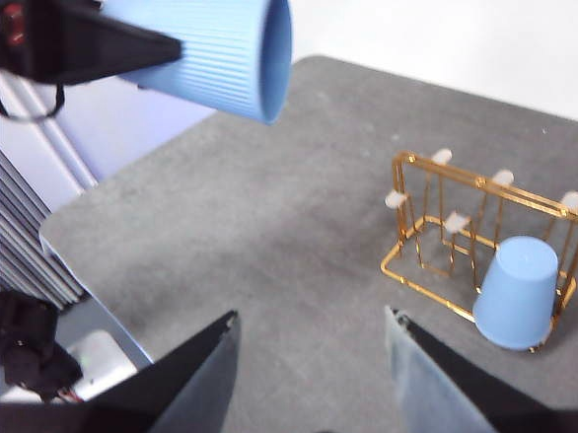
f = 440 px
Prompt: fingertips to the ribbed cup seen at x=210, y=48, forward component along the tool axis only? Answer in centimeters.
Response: Roughly 17.3 centimeters.

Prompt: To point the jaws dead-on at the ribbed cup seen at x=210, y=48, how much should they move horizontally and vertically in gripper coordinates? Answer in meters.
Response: 0.063 meters left; 0.079 meters up.

